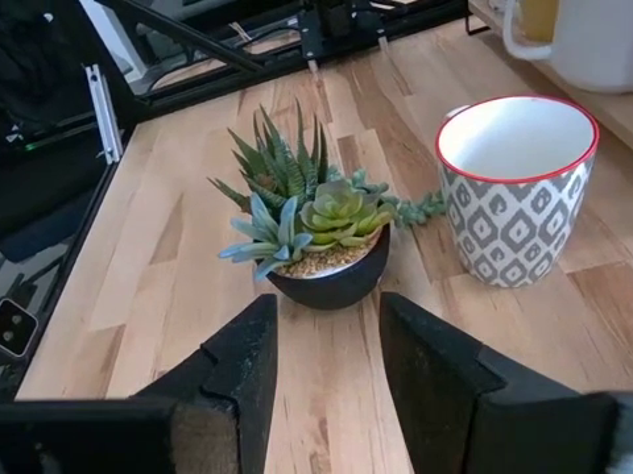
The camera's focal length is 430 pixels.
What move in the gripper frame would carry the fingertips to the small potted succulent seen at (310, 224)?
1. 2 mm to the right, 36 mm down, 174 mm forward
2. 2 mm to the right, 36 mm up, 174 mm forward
1. 2 mm to the right, 36 mm down, 174 mm forward
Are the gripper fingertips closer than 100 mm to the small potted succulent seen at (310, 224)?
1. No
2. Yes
1. No
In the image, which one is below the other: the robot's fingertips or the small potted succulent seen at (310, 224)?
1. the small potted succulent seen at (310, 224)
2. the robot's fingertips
2. the robot's fingertips
